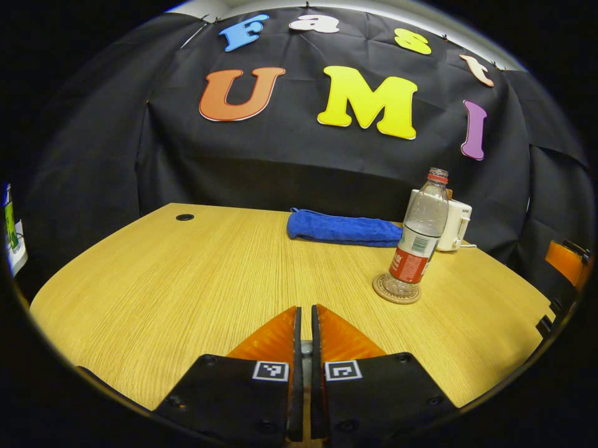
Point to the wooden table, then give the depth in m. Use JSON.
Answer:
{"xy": [191, 280], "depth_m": 0.259}

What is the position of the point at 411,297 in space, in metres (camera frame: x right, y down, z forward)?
(0.177, 0.131, 0.259)

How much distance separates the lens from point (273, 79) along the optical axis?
512 mm

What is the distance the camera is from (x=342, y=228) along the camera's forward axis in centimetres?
49.6

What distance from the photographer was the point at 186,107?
526 millimetres

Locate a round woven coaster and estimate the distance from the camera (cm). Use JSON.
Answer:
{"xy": [382, 290], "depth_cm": 27.9}

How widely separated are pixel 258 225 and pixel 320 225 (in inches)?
6.44

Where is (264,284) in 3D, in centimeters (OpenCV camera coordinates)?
(-5.3, 10.3, 28.5)

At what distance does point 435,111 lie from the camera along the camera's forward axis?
1.610 feet

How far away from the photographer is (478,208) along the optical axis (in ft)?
1.937

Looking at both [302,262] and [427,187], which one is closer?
[427,187]

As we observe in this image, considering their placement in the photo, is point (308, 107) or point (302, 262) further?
point (308, 107)

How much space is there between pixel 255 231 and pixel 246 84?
0.582 meters

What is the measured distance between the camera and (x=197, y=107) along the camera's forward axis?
0.533 meters

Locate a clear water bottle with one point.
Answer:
[418,239]

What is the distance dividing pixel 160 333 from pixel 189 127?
70.0cm

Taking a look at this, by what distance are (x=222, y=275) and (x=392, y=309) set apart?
26.3 centimetres

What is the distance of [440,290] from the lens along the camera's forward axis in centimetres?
27.5

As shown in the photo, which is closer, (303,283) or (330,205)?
(303,283)

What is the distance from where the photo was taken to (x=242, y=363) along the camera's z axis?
0.218 ft
